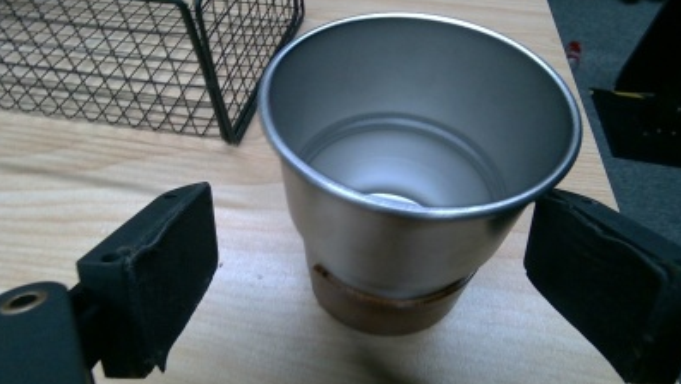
Prompt: Which sits further from the lens, the spot at pixel (59,242) or the spot at pixel (513,362)?
[1] the spot at pixel (59,242)
[2] the spot at pixel (513,362)
Response: 1

Prompt: Which sits further from the lens, the spot at pixel (415,280) or the spot at pixel (462,355)?
[1] the spot at pixel (462,355)
[2] the spot at pixel (415,280)
Response: 1

Prompt: Which sits further from the lens, the spot at pixel (295,120) or the spot at pixel (196,139)?
[1] the spot at pixel (196,139)
[2] the spot at pixel (295,120)
Response: 1

Prompt: What's the z-distance of the spot at pixel (316,213) from the camera?
[1] 5 inches
[2] 3 inches
Response: 2

Prompt: How long would a straight line from the spot at pixel (196,139) to the spot at pixel (513,362) be?
[1] 7 inches
[2] 3 inches
Response: 1

